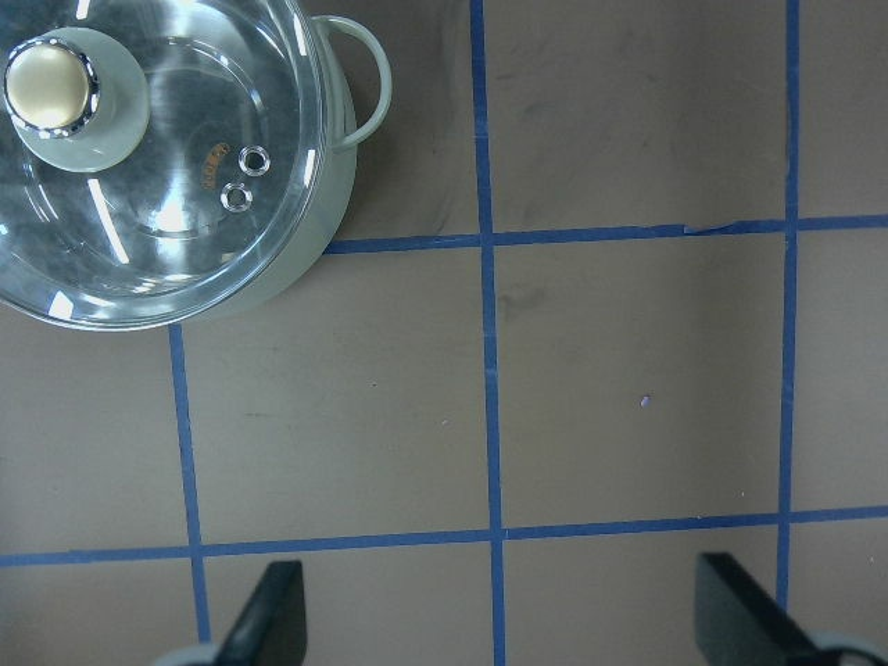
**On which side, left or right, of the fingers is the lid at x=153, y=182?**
left

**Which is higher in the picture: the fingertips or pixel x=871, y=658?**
the fingertips

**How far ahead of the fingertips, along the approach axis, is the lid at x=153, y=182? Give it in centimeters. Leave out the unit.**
25.0

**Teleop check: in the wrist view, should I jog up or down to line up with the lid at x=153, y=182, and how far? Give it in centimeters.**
up by 12.9

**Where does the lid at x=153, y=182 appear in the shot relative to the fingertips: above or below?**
above

